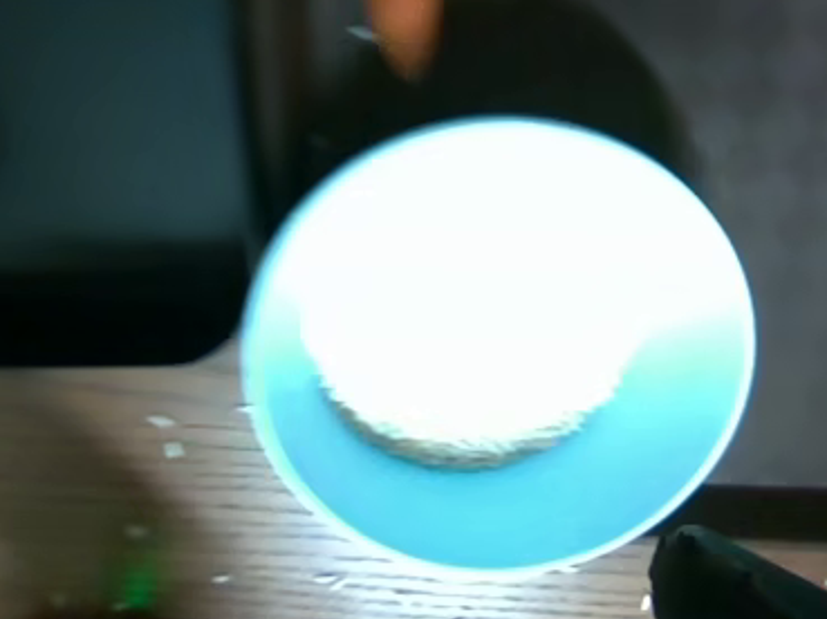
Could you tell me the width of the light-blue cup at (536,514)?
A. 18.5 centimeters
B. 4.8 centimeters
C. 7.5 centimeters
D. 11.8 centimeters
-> D
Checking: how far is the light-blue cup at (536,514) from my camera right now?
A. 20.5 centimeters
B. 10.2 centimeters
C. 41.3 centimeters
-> A
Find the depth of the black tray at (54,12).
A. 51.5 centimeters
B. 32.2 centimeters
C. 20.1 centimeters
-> C
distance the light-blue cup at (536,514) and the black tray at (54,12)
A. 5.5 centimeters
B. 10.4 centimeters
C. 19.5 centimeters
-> C
